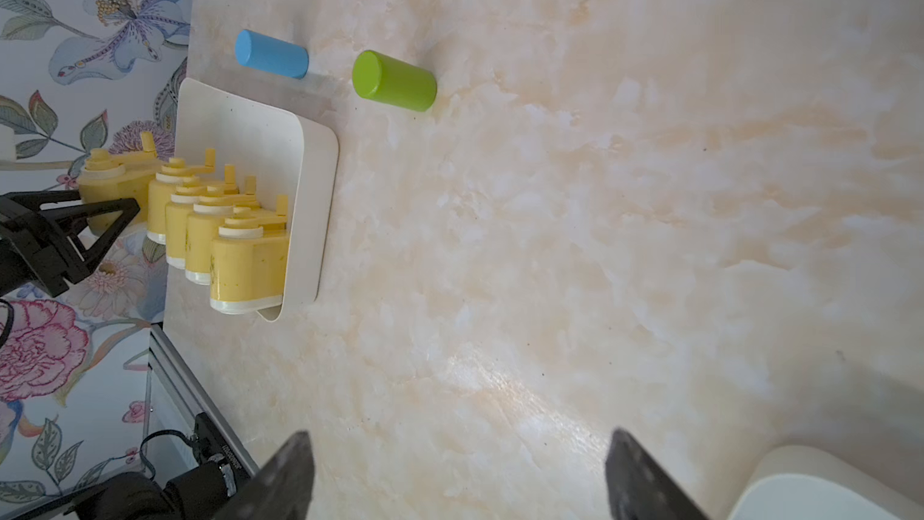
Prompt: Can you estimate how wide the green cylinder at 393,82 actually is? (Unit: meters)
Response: 0.029 m

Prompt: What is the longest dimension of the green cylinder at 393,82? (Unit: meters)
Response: 0.062 m

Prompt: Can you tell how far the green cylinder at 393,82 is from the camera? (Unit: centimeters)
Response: 27.4 cm

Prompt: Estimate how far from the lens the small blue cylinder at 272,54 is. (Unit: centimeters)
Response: 37.2 cm

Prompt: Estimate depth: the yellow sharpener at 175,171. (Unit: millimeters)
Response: 428 mm

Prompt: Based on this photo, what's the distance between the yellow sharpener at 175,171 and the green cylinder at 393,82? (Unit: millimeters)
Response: 299 mm

